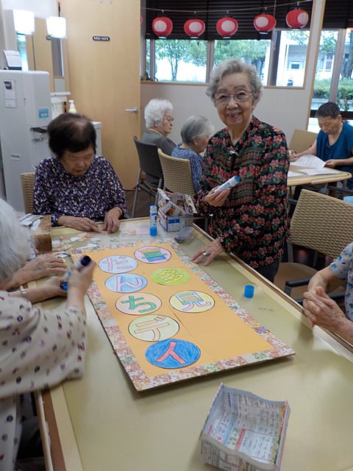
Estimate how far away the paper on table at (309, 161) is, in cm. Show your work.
Opposite edges: (291, 162), (324, 166)
True size ≈ 32.1 cm
Size in pixels = √((324 - 291)² + (166 - 162)²) = 33 px
Focal length ≈ 400 px
Depth = focal length · true size / size in pixels = 400 · 32.1 / 33 = 389.1 cm
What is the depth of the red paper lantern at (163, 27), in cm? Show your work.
Opposite edges: (152, 26), (172, 26)
True size ≈ 28.5 cm
Size in pixels = 172 - 152 = 20 px
Depth = focal length · true size / size in pixels = 400 · 28.5 / 20 = 570.0 cm
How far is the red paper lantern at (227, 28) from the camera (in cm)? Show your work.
Opposite edges: (215, 27), (238, 27)
True size ≈ 28.9 cm
Size in pixels = 238 - 215 = 23 px
Depth = focal length · true size / size in pixels = 400 · 28.9 / 23 = 502.6 cm
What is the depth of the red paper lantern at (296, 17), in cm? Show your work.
Opposite edges: (285, 18), (309, 18)
True size ≈ 29.0 cm
Size in pixels = 309 - 285 = 24 px
Depth = focal length · true size / size in pixels = 400 · 29.0 / 24 = 483.3 cm
